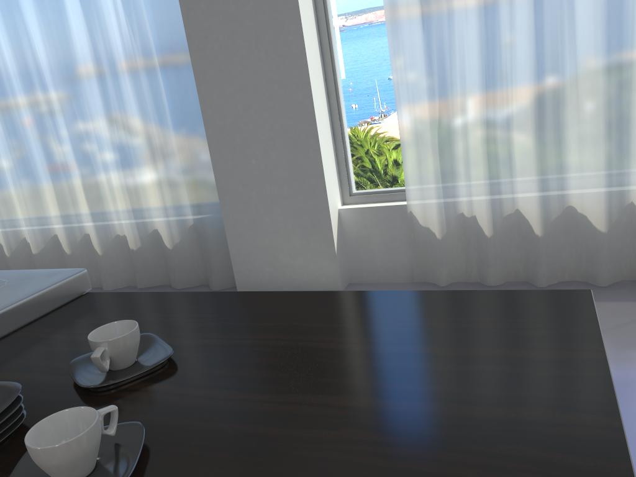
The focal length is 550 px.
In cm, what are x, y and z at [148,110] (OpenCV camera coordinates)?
(-111, -84, 362)

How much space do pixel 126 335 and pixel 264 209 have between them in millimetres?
2633

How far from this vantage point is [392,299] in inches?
39.4

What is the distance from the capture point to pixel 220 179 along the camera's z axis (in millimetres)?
3512

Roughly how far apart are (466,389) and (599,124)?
2.46 m

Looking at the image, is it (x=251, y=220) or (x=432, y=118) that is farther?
(x=251, y=220)

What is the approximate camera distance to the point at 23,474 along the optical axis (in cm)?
63

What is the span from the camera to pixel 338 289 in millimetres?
3450

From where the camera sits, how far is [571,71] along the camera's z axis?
273 cm

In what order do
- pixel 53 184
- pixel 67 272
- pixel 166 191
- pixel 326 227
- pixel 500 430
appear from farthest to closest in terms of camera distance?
pixel 53 184, pixel 166 191, pixel 326 227, pixel 67 272, pixel 500 430

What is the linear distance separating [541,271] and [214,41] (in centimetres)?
228

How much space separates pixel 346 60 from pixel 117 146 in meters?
1.69

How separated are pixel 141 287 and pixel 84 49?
169cm

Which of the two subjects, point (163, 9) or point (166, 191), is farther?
point (166, 191)

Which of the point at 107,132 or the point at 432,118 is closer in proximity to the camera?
the point at 432,118

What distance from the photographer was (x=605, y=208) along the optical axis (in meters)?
2.80

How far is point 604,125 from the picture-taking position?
2692 millimetres

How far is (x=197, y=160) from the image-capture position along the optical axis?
11.8 ft

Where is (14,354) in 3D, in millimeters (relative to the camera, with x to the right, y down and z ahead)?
(-562, 214, 1020)

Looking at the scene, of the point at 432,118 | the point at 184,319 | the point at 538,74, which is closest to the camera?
the point at 184,319

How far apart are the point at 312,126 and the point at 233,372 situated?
8.26 feet

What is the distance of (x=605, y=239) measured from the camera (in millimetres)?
2842

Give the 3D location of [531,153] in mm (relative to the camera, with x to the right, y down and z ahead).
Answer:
(1107, -439, 2849)
